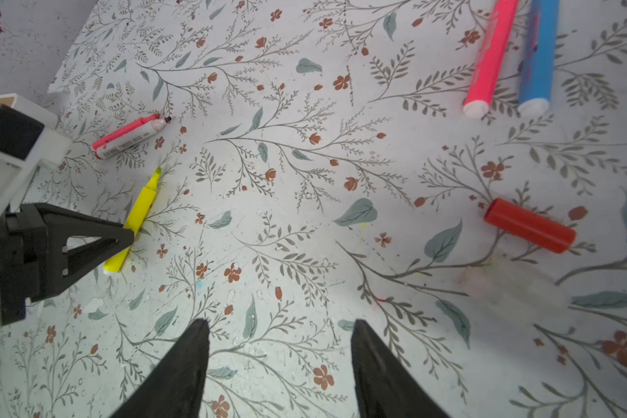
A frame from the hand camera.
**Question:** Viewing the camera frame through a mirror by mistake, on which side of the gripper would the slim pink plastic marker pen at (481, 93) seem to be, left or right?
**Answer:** Left.

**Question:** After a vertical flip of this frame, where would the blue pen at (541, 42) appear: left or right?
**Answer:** Right.

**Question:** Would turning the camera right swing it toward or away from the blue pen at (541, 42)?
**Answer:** Toward.

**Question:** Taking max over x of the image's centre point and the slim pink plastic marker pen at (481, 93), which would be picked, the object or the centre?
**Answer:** The object.

